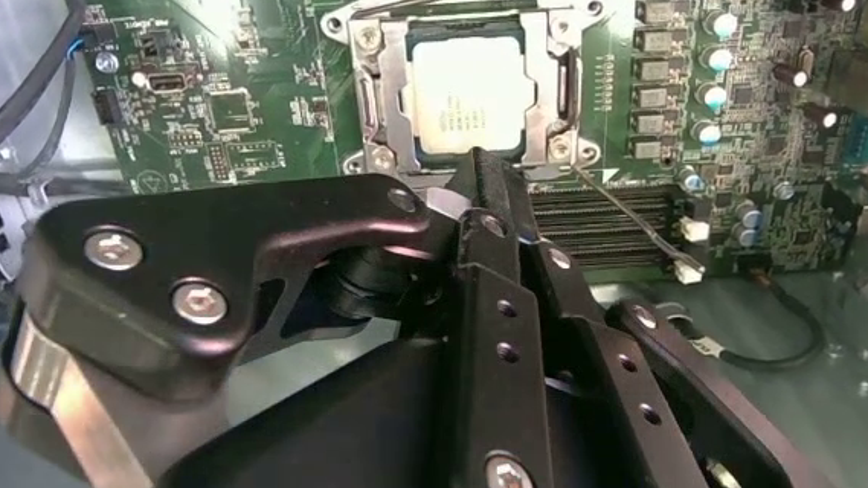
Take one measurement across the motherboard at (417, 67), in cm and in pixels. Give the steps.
Actual span ≈ 28.6 cm
Edge pixels: (90, 67), (861, 67)
Span in the image = 861 - 90 = 771 px
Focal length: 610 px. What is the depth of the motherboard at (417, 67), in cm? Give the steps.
Depth = focal length × actual span / span in the image = 610 × 28.6 / 771 = 22.6 cm
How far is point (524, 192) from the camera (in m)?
0.151
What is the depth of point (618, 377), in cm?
8.9
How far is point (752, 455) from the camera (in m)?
0.093
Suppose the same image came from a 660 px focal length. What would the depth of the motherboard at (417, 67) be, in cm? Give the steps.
Depth = focal length × actual span / span in the image = 660 × 28.6 / 771 = 24.5 cm
